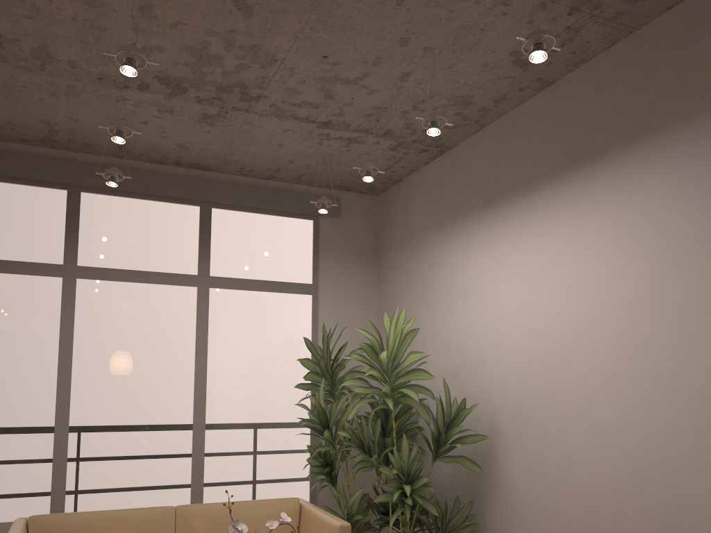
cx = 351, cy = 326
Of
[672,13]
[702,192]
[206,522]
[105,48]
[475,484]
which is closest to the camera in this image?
[702,192]

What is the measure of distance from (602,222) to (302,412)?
304cm

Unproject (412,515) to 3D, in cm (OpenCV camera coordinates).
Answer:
(43, 133, 429)

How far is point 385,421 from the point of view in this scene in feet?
14.7

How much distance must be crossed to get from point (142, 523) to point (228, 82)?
269 cm

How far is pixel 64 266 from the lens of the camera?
4.71 metres

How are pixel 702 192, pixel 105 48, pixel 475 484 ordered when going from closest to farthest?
1. pixel 702 192
2. pixel 105 48
3. pixel 475 484

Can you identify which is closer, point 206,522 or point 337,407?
point 206,522

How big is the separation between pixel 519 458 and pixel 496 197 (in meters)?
1.73

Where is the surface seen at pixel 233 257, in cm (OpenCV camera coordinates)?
(-101, -59, 526)

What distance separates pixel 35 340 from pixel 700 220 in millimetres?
4385

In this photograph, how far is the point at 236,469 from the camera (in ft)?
16.8

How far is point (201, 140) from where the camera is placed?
4583mm

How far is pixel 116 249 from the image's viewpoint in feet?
16.0

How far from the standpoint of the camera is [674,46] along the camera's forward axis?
2927mm

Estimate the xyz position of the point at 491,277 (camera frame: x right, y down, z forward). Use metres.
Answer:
(0.95, -0.33, 4.17)

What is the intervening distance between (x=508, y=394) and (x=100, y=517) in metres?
2.59

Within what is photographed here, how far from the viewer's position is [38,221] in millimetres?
4676

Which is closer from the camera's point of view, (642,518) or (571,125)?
(642,518)

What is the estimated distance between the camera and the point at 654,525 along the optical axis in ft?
9.54

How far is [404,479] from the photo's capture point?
3839 mm

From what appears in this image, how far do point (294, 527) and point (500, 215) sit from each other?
2.48m

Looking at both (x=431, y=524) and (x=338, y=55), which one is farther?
(x=431, y=524)
